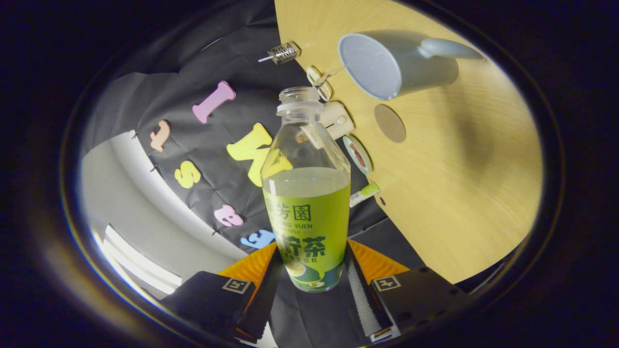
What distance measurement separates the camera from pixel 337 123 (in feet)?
1.521

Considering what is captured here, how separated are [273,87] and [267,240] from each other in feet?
4.172

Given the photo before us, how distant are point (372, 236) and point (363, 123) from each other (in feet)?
2.824

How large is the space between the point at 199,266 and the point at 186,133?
5.887 ft

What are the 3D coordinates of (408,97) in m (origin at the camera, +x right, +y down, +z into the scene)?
(0.156, -0.151, 0.188)

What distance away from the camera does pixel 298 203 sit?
8.2 centimetres

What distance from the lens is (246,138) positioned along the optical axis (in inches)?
30.11

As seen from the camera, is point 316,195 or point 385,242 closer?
point 316,195

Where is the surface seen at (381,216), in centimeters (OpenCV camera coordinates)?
(48.8, 32.3, 102.3)

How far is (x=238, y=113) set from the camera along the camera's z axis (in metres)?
0.692

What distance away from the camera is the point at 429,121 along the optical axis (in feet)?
0.575

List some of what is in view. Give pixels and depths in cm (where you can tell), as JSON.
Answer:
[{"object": "cream block", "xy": [337, 120], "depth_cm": 45.9}, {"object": "round brown coaster", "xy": [390, 123], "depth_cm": 30.6}, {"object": "oval dish", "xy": [358, 154]}, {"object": "clear plastic bottle", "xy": [308, 193]}, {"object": "wooden table", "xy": [459, 183]}, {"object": "grey cup", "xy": [396, 63]}]

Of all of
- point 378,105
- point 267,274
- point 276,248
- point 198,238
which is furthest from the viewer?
point 198,238

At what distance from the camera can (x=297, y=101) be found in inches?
3.55

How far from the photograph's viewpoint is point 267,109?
27.32 inches

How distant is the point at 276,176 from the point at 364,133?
0.503m

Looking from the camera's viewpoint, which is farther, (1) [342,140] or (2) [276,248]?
(1) [342,140]

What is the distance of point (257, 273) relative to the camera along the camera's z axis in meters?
0.074
